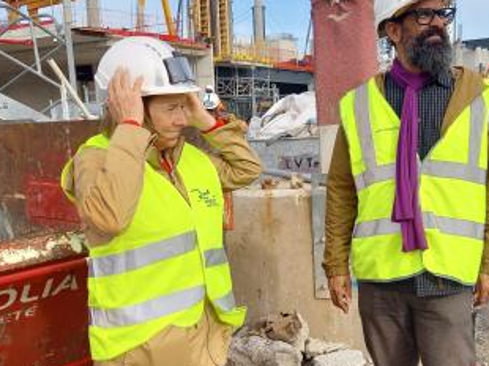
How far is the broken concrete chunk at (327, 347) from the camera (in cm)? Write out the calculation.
Edges: (303, 355), (344, 343)
Real span ≈ 30.0 cm
Span in pixels = √((344 − 303)² + (355 − 343)²) = 43 px
Focal length ≈ 590 px
Depth = focal length × real span / span in pixels = 590 × 30.0 / 43 = 411.6 cm
